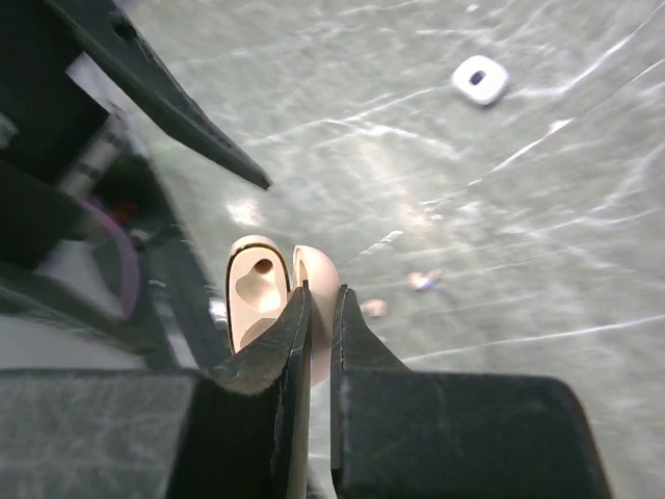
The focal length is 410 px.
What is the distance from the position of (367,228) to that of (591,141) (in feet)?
0.822

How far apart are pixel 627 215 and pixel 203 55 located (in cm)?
53.9

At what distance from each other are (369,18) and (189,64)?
0.805 feet

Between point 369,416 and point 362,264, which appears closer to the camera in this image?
point 369,416

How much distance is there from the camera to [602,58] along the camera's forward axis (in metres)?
0.436

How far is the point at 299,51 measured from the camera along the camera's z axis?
514 millimetres

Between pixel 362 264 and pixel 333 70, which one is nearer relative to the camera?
pixel 362 264

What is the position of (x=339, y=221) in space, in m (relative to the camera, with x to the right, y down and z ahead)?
(-0.001, -0.028, 0.460)

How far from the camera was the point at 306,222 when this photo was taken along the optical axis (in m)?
0.468

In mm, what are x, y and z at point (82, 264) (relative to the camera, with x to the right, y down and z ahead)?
(-328, 22, 516)

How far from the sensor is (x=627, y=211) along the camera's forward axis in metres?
0.402

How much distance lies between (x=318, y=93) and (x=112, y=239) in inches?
12.42

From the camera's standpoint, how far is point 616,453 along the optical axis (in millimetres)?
365

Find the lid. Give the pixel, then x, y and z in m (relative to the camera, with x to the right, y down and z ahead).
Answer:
(323,272), at (-0.006, 0.009, 0.139)

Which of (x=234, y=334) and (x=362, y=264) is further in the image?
(x=362, y=264)

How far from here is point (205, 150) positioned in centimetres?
17.3

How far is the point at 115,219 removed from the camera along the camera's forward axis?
0.511 m

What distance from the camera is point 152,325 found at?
18.75 inches

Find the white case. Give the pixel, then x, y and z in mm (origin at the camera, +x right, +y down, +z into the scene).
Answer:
(480,79), at (152, -182, 440)
